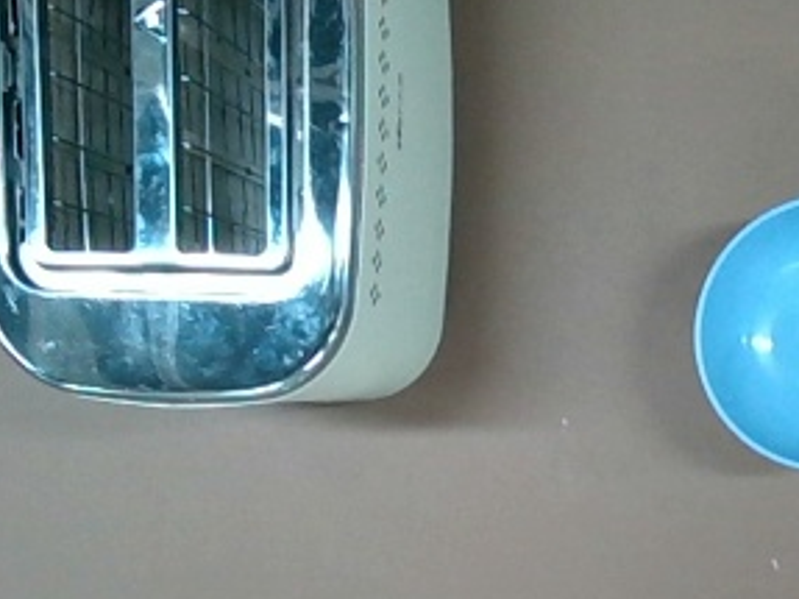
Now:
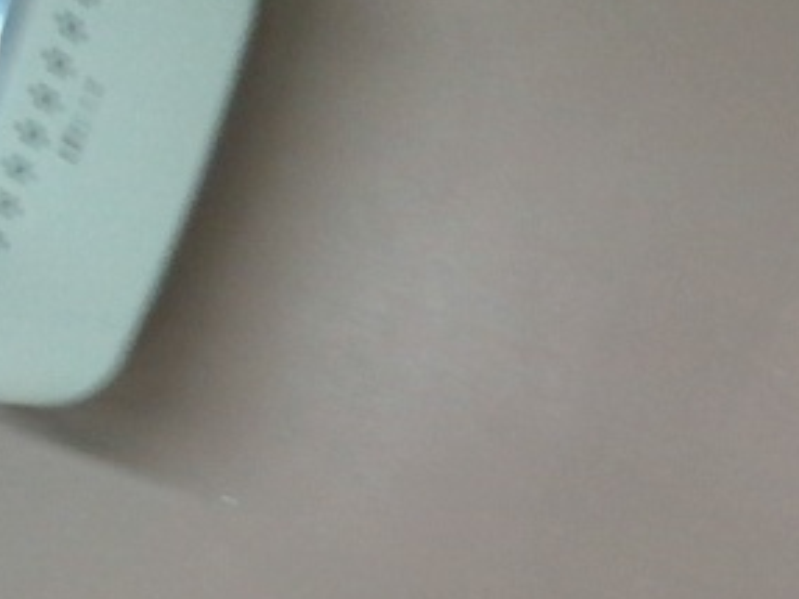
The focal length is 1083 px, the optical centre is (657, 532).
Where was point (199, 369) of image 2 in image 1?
[500, 318]
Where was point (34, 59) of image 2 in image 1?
[373, 62]
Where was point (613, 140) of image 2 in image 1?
out of view
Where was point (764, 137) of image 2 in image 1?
out of view
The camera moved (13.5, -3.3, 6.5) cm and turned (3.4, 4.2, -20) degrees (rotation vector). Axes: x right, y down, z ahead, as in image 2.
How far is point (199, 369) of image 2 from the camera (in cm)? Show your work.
Match in image 1: (500, 318)
Lens distortion: small
Corrected for the turn = (500, 318) rotated by (-3.4, -4.2, 20) degrees = (494, 327)
Shift in x = 494 - 199 = 295 px
Pixels from centre = 494 - 657 = -163 px
Depth = (focal length * move right - pixels from centre * move ahead) / shift = (1083 * 13.5 - (-163) * 6.5) / 295 = (14620.5 - (-1059.5)) / 295 = 15680 / 295 = 53.2 cm
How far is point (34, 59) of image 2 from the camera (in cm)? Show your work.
Match in image 1: (373, 62)
Lens distortion: small
Corrected for the turn = (373, 62) rotated by (-3.4, -4.2, 20) degrees = (464, 48)
Shift in x = 464 - 34 = 430 px
Pixels from centre = 464 - 657 = -193 px
Depth = (focal length * move right - pixels from centre * move ahead) / shift = (1083 * 13.5 - (-193) * 6.5) / 430 = (14620.5 - (-1254.5)) / 430 = 15875 / 430 = 36.9 cm
